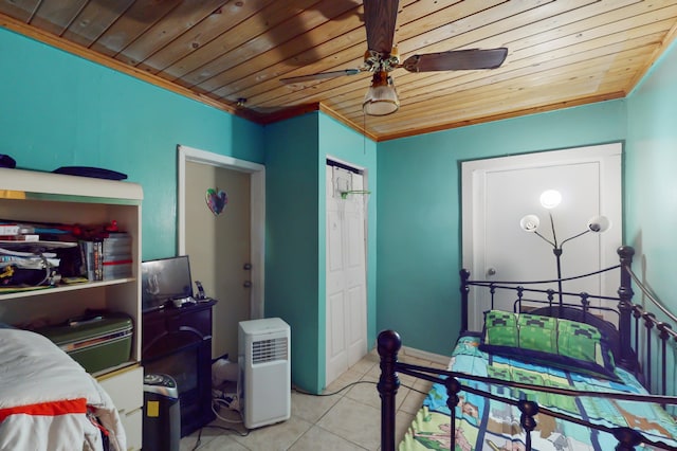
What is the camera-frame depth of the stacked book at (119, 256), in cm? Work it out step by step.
Edge pixels: (116, 232), (117, 279)
Actual size across the line of sight: about 26.0 cm
Size in pixels = sqrt((117 - 116)^2 + (279 - 232)^2) = 47 px
Focal length: about 290 px
Depth = focal length * actual size / size in pixels = 290 * 26.0 / 47 = 160.4 cm
